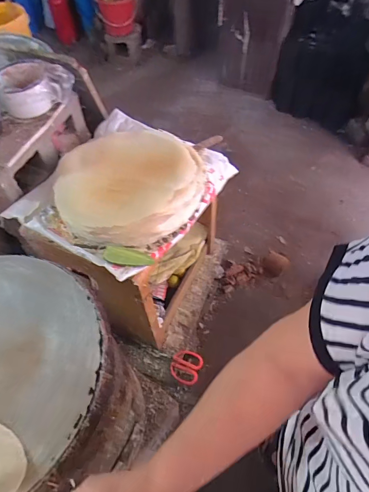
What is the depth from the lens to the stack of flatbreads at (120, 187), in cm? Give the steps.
Opposite edges: (52, 187), (204, 187)
Actual size across the line of sight ≈ 39.8 cm
Size in the image = 204 − 52 = 152 px
Focal length ≈ 340 px
Depth = focal length × actual size / size in the image = 340 × 39.8 / 152 = 89.0 cm
